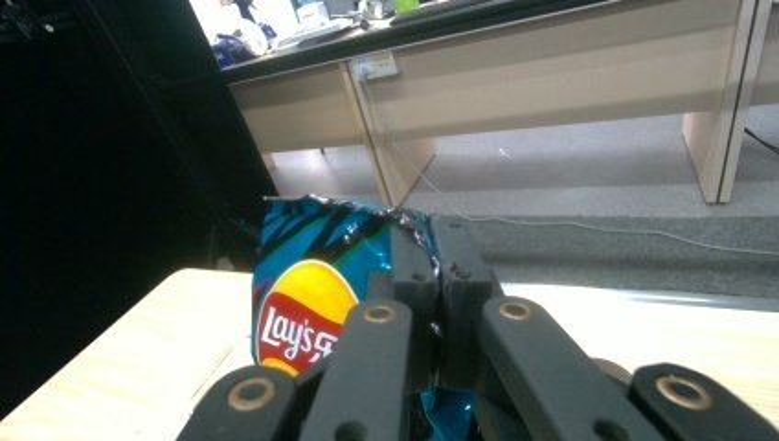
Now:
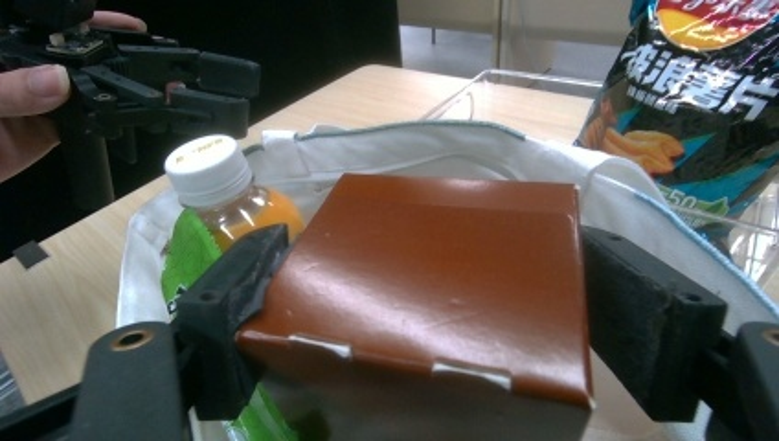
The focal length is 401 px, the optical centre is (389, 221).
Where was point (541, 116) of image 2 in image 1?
hidden
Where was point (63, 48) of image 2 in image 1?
out of view
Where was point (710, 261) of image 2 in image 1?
out of view
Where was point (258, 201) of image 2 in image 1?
out of view
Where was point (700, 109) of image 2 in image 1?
out of view
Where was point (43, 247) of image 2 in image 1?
out of view
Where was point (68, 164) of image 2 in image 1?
out of view
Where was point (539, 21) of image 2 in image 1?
[403, 124]
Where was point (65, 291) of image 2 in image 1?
out of view
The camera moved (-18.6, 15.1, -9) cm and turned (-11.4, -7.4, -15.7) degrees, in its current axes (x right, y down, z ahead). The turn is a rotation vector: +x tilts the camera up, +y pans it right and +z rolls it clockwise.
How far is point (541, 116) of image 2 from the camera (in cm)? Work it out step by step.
In image 1: hidden, so can't triangulate
Depth: about 48.2 cm
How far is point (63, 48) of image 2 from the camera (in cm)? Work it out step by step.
In image 1: out of view, so can't triangulate
Depth: about 21.4 cm
